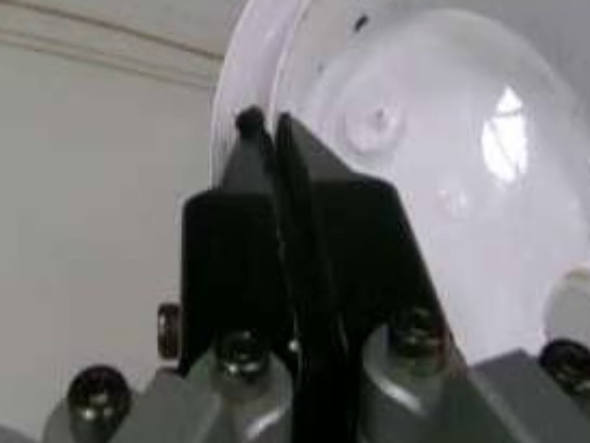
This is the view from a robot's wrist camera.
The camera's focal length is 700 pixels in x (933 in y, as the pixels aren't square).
Between pixel (98, 227) and pixel (273, 385), the lens is nearest to pixel (273, 385).
The range from the camera to pixel (126, 292) is 29.0 cm.
A string stretched from pixel (89, 165) to pixel (547, 266) would measure 22.6 cm.
The image puts pixel (547, 266) at a depth of 17.4 cm.
From the camera's viewpoint, the farther of pixel (379, 374) and pixel (251, 106) is pixel (251, 106).
Looking through the camera, pixel (89, 165) is about 33.2 cm away.
